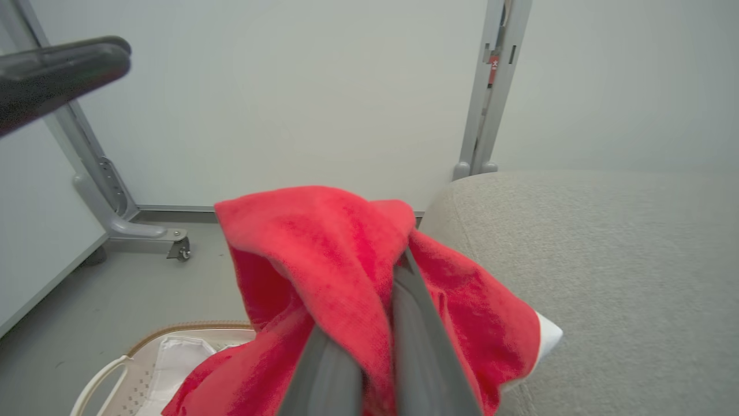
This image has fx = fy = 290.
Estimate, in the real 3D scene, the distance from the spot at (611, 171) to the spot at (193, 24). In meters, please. Around 0.816 meters
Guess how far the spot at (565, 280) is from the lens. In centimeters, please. Around 26.0 centimeters
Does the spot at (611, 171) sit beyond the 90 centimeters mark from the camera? Nope
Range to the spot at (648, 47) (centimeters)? Around 54.9 centimeters
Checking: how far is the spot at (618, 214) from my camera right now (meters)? Around 0.324 meters
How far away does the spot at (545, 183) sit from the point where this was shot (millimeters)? Around 397 millimeters
